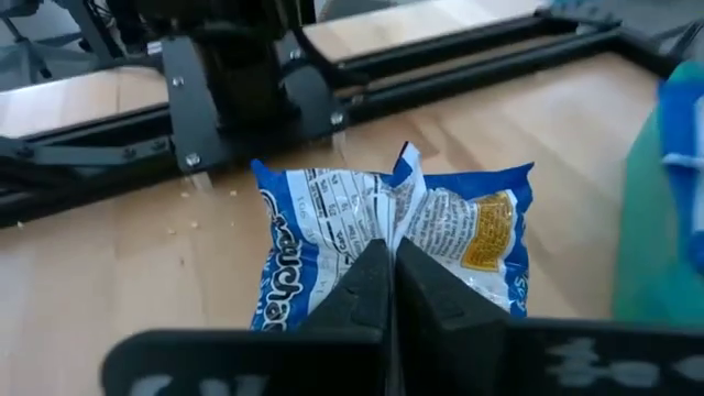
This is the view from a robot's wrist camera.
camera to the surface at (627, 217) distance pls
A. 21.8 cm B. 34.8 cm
A. 21.8 cm
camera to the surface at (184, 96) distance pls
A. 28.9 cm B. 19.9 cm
A. 28.9 cm
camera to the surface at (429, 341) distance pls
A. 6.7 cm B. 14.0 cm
A. 6.7 cm
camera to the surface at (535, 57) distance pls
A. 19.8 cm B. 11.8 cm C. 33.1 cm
C. 33.1 cm
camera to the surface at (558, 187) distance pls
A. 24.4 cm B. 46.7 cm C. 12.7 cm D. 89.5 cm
A. 24.4 cm
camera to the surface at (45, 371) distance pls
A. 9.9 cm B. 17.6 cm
B. 17.6 cm
